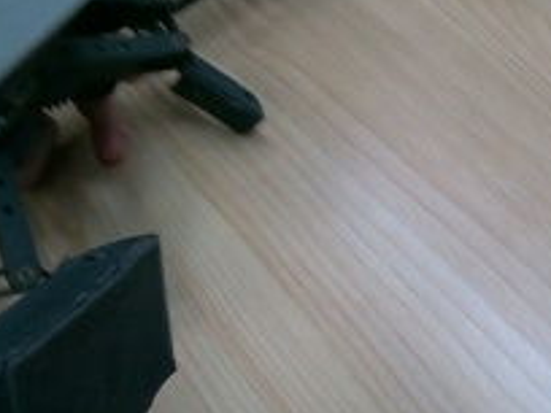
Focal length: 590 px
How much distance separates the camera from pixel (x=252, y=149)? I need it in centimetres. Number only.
27.9
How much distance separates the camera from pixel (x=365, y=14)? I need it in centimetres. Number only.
30.6
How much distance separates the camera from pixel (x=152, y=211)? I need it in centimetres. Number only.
27.8
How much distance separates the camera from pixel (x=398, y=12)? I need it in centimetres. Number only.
30.0
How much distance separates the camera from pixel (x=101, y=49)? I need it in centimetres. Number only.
25.3
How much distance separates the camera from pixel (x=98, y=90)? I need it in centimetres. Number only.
28.5
